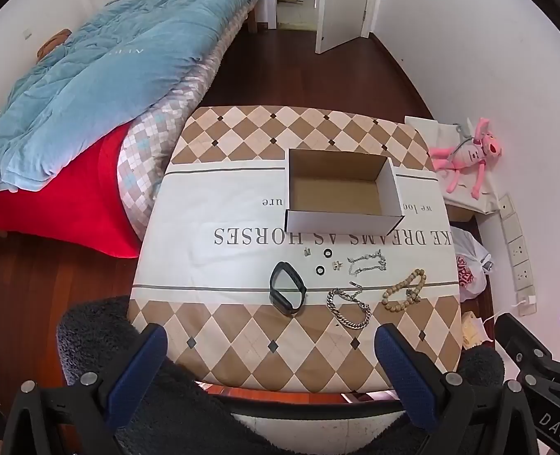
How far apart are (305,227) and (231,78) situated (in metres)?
1.429

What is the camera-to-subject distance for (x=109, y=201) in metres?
0.473

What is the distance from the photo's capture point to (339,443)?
0.273 meters

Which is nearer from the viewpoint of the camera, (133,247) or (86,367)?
(86,367)

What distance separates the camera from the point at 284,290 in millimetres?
374

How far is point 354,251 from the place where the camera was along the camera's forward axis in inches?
15.88

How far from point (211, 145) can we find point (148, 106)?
0.717 ft

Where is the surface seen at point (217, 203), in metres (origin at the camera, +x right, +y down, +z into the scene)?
(-0.110, -0.044, 0.440)

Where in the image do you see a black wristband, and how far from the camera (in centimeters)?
[286, 288], 37.6 centimeters

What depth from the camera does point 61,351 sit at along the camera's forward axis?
227 mm

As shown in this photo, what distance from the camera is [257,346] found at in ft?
1.097

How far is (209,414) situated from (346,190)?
430mm

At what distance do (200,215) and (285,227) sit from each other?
15.1 cm

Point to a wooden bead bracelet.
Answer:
(404, 290)

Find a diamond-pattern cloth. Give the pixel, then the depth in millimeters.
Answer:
(267,355), 329 millimeters

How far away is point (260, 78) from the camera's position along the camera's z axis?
1400 mm

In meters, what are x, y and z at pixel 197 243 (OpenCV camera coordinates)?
(-0.137, 0.025, 0.405)

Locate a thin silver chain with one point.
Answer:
(367, 262)

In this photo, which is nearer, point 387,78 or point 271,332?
point 271,332

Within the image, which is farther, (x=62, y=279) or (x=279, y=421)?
(x=62, y=279)

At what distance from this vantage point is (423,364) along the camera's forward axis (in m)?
0.070

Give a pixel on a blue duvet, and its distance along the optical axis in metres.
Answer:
(102,75), 0.395 metres

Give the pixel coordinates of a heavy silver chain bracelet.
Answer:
(348, 307)
